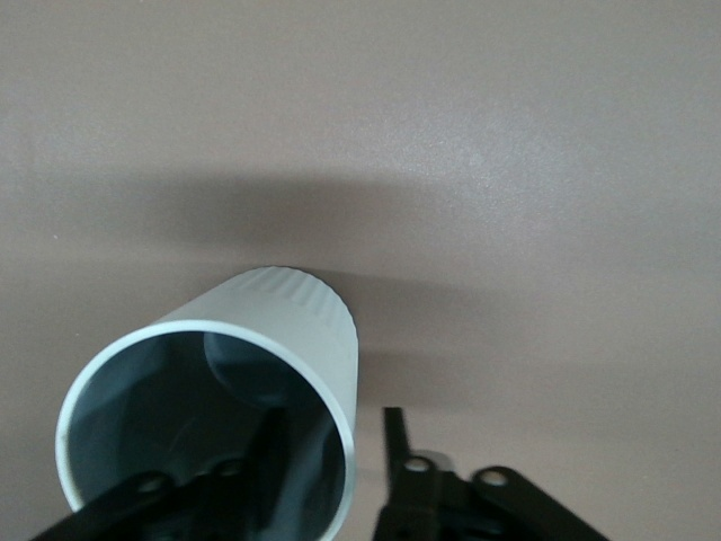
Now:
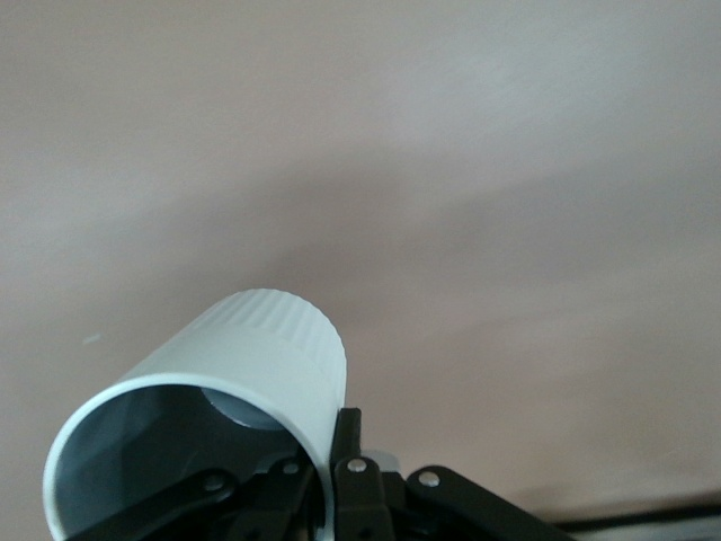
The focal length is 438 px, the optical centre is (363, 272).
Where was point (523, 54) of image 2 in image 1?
[236, 124]
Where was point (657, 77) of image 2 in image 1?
[420, 228]
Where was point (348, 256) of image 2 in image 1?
out of view
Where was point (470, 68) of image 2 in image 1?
[154, 115]
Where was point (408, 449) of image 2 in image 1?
out of view
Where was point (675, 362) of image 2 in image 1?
out of view
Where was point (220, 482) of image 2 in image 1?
on the gripper
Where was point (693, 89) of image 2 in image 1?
[465, 264]
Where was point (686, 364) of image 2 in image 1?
out of view
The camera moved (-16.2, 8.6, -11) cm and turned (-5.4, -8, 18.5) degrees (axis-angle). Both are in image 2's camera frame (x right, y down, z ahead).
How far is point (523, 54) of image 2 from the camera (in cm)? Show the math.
Match in image 1: (236, 124)
Lens distortion: small
Corrected for the turn = (236, 124) rotated by (5.4, 8, -18.5) degrees = (250, 122)
Parallax in x = 250 - 523 = -273 px
Pixels from centre = 250 - 363 = -113 px
Depth = (focal length * move right - pixels from centre * move ahead) / parallax = (438 * (-16.2) - (-113) * (-11)) / (-273) = (-7095.6 - 1243) / (-273) = -8338.6 / (-273) = 30.5 cm
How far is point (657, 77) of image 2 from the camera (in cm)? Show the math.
Match in image 1: (420, 228)
Lens distortion: small
Corrected for the turn = (420, 228) rotated by (5.4, 8, -18.5) degrees = (459, 158)
Parallax in x = 459 - 657 = -198 px
Pixels from centre = 459 - 363 = 96 px
Depth = (focal length * move right - pixels from centre * move ahead) / parallax = (438 * (-16.2) - 96 * (-11)) / (-198) = (-7095.6 - (-1056)) / (-198) = -6039.6 / (-198) = 30.5 cm
